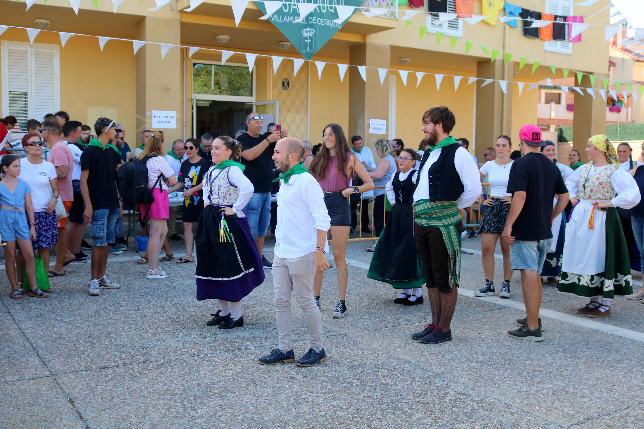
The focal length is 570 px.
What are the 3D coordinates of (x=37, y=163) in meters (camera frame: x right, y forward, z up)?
(-3.20, 6.41, 0.58)

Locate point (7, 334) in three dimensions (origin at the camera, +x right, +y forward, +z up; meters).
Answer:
(-2.54, 4.60, -0.97)

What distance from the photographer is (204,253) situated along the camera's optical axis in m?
4.90

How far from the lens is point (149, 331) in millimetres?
4785

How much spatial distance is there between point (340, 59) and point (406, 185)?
10.8m

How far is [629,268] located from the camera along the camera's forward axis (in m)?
5.55

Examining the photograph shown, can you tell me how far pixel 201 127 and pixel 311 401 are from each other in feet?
43.1

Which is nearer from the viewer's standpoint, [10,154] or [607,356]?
[607,356]

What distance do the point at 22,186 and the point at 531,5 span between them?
1580 cm

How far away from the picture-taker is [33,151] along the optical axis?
630 cm

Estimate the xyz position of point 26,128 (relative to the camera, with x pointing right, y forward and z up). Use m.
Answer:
(-5.98, 11.52, 1.74)

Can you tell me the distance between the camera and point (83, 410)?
323cm

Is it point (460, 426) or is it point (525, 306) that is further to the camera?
point (525, 306)

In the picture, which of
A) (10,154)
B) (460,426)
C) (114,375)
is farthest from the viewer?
(10,154)

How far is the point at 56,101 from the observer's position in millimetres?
12750

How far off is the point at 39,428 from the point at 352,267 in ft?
17.3

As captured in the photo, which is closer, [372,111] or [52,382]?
[52,382]

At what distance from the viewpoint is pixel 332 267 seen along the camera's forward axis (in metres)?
7.75

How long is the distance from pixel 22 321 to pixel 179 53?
25.7 feet

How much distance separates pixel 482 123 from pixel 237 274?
13.2 meters

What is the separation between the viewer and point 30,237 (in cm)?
595

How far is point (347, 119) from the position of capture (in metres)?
16.4

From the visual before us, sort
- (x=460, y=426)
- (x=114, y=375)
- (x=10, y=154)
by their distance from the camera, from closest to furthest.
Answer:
(x=460, y=426)
(x=114, y=375)
(x=10, y=154)
